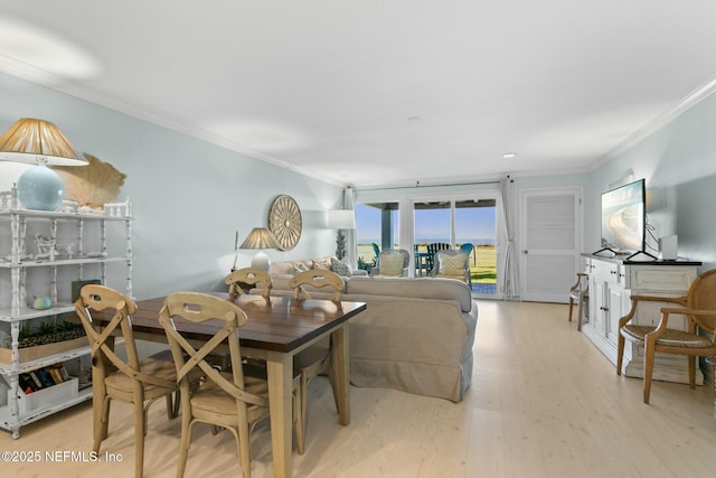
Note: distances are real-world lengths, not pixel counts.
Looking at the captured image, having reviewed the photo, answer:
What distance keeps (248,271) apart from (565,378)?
280 cm

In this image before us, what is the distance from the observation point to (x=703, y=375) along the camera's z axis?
2.87 metres

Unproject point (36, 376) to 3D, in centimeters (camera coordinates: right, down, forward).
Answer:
(-213, 91, 232)

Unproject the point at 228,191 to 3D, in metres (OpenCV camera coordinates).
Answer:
(-1.60, -0.58, 4.35)

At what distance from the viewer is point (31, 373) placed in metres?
2.32

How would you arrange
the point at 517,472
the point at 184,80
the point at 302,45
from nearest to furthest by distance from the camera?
the point at 517,472 → the point at 302,45 → the point at 184,80

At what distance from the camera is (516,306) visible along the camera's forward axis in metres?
6.06

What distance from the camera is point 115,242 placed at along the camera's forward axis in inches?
120

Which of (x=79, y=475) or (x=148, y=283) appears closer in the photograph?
(x=79, y=475)

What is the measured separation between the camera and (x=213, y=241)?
13.5 feet

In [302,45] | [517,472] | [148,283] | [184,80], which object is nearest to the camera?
[517,472]

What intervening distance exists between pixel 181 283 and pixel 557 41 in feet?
12.4

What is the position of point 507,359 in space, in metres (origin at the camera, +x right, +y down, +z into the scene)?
(1.48, 1.19, 3.47)

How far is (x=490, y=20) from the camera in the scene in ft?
6.25

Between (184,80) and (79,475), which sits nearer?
(79,475)

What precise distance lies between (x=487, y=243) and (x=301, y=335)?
5910 millimetres

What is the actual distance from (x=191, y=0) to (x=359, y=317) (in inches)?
90.2

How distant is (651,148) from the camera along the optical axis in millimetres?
3781

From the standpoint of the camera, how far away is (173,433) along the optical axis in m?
2.19

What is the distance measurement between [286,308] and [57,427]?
5.62ft

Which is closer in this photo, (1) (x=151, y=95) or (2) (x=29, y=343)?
(2) (x=29, y=343)

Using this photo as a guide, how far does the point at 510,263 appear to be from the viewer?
651 cm

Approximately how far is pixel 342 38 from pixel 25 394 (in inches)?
117
